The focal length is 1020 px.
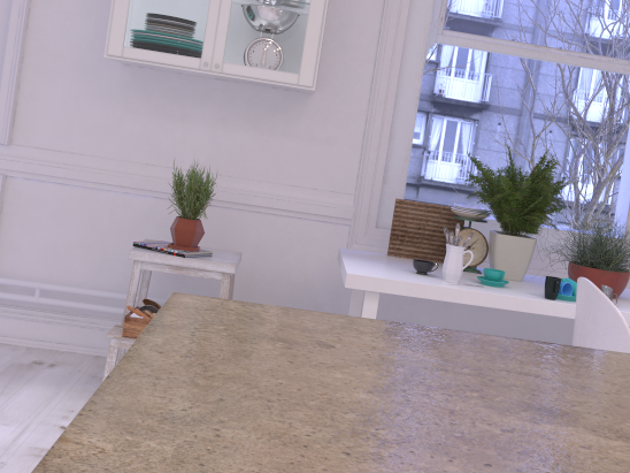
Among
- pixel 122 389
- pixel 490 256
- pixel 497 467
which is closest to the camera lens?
pixel 497 467

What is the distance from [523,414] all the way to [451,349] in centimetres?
27

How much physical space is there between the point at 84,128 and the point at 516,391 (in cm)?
361

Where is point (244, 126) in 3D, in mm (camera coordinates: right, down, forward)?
(-303, -477, 4421)

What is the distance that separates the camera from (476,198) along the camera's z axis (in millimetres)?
7821

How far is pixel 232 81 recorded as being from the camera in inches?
173

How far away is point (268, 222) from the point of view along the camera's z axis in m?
4.46

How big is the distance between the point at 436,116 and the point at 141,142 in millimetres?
3757

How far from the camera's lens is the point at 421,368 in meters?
1.10

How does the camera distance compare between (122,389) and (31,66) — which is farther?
(31,66)

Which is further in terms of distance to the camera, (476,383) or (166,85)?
(166,85)

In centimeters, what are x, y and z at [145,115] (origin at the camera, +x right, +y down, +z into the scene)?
(-72, -52, 441)

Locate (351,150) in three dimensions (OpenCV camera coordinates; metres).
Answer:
(0.16, -0.38, 4.44)

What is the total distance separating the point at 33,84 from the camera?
4393 mm

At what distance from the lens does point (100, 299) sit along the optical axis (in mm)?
4490

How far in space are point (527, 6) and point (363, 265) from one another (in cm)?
159

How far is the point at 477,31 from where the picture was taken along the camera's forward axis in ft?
14.9

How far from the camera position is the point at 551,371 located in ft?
3.89

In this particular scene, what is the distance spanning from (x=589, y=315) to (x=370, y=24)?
96.5 inches

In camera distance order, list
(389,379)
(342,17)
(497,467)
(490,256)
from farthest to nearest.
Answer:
1. (342,17)
2. (490,256)
3. (389,379)
4. (497,467)

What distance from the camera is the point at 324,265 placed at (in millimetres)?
4486

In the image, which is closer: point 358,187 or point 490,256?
point 490,256

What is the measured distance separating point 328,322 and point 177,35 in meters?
2.89
